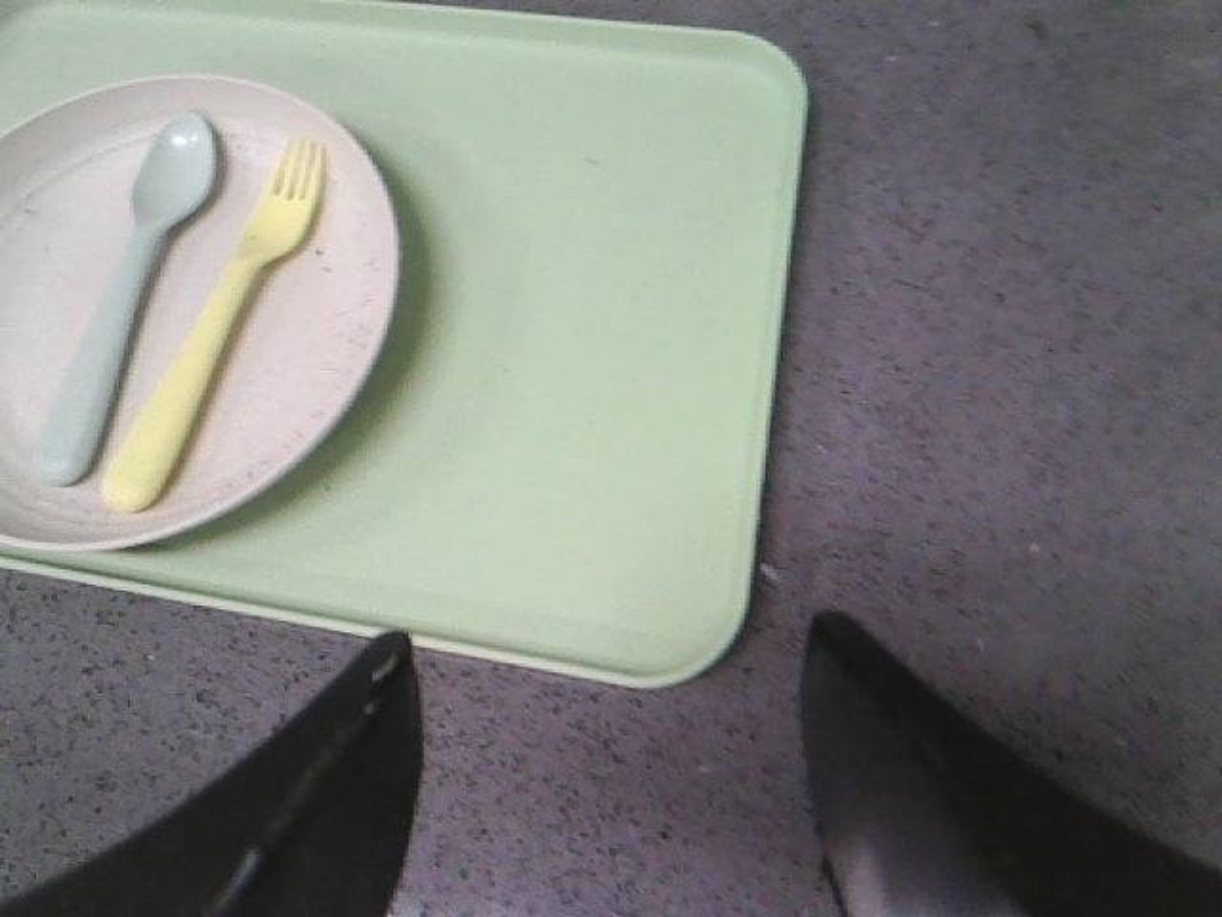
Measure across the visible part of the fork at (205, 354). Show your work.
Real span ~ 15.9 cm
Edge pixels: (119, 511), (322, 143)
Span in the image = sqrt((322 - 119)**2 + (511 - 143)**2) = 420 px
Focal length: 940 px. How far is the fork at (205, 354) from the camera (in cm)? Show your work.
Distance = focal length * real span / span in the image = 940 * 15.9 / 420 = 35.6 cm
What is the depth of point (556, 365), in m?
0.35
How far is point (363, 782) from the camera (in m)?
0.09
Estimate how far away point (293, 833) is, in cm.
7.2
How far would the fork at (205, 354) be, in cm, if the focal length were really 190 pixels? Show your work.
Distance = focal length * real span / span in the image = 190 * 15.9 / 420 = 7.2 cm
